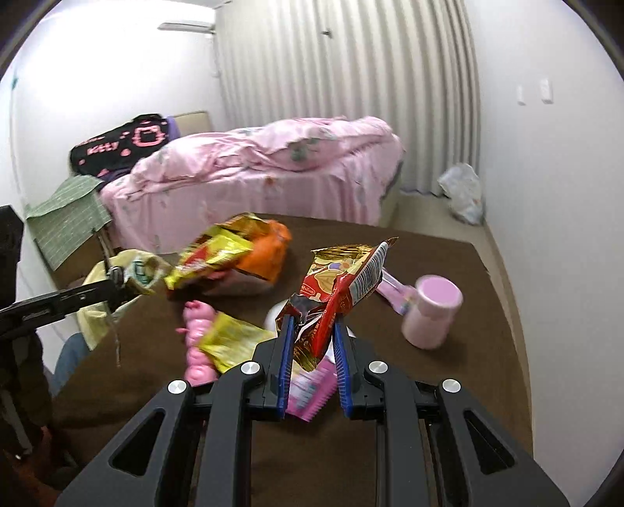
I want to know how far the pink cup @ (429,312) is from the pink toy @ (197,351). [cm] Answer in JSON. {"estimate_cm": 23.3}
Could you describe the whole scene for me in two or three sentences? This is a bedroom with pale walls, a bed covered in pink floral bedding and a long pleated curtain or folding partition behind it. In the foreground, a brown-covered table holds colourful wrappers, a pink lidded container and a lumpy pink object. Black gripper jaws with blue tips reach in from the bottom edge, and part of another black device shows at the left.
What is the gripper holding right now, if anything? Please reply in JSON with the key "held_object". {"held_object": "red and gold snack packet"}
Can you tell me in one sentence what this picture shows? A robot gripper holds a shiny red and gold snack packet above a brown-covered table, with a bed in the room behind it.
How much distance separates the camera from the pink toy @ (197,351)? [cm] Answer in JSON. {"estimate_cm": 20.9}
Give the depth of the pink cup @ (429,312) relative to the camera. [cm] Answer in JSON. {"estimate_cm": 21.5}
What's the z-distance of point (335,155) from the camera? [cm] Answer in JSON. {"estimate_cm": 59.7}
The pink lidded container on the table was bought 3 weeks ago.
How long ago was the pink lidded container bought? 3 weeks ago
